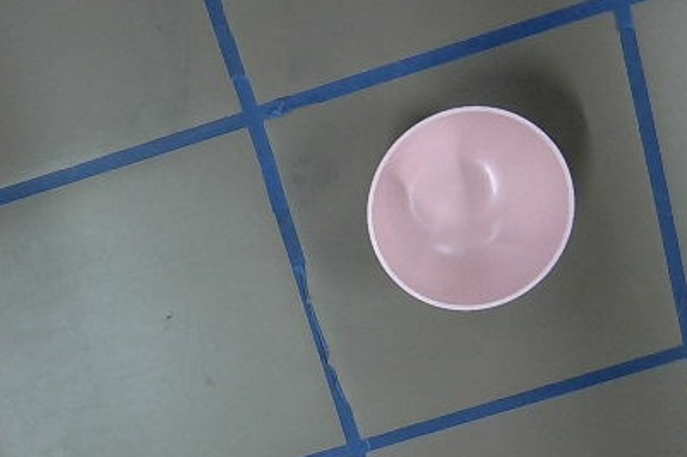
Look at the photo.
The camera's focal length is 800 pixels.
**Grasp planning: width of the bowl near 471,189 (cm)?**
approx. 12 cm

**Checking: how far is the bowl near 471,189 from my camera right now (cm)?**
approx. 51 cm

